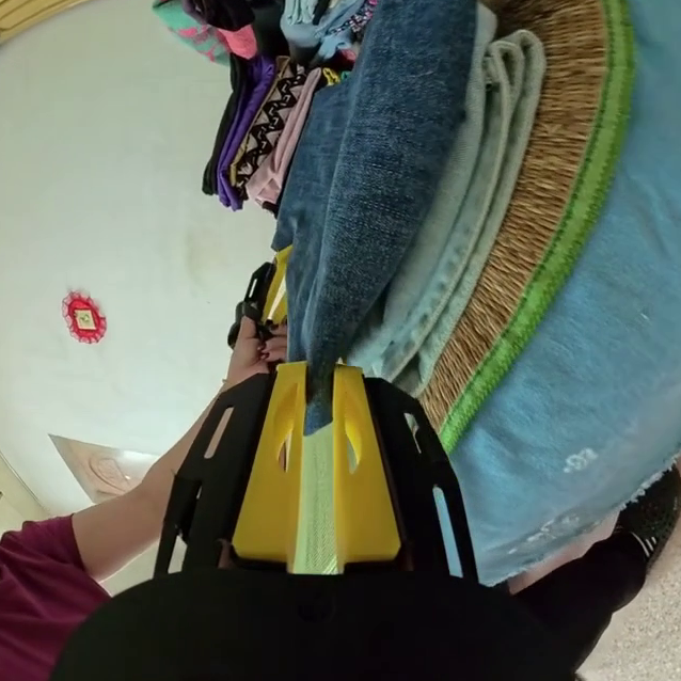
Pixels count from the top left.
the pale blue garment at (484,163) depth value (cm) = 15
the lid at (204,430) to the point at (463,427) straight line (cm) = Not in view.
